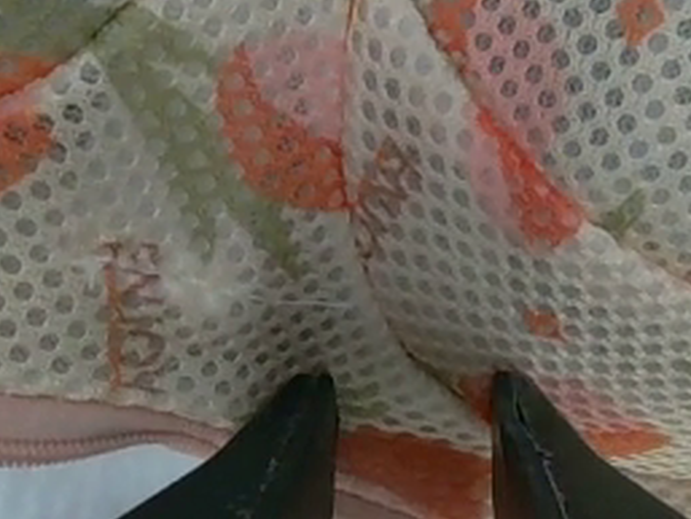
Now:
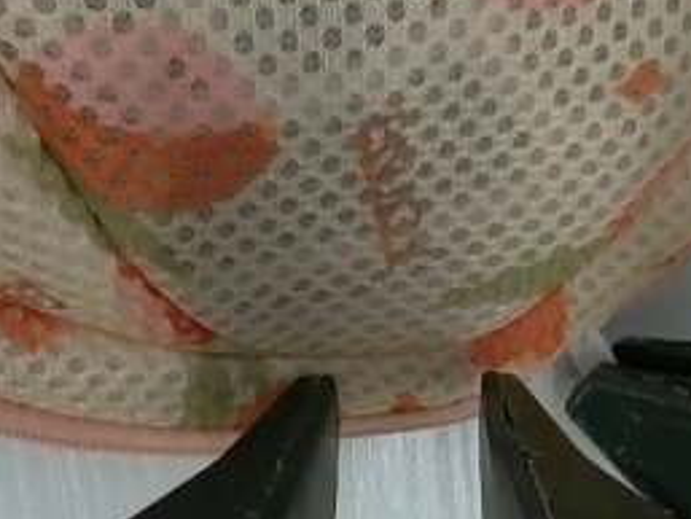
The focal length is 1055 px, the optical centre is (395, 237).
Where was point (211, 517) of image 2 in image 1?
on the gripper
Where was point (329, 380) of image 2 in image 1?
on the gripper
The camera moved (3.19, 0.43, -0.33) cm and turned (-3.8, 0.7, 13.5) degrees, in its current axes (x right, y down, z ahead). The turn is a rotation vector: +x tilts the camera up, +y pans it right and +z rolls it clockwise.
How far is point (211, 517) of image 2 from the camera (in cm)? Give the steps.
Same point in image 1: it moves with the camera, so can't triangulate
Estimated depth ≈ 9.2 cm
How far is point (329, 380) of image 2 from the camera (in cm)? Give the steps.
Same point in image 1: it moves with the camera, so can't triangulate
Estimated depth ≈ 14.3 cm
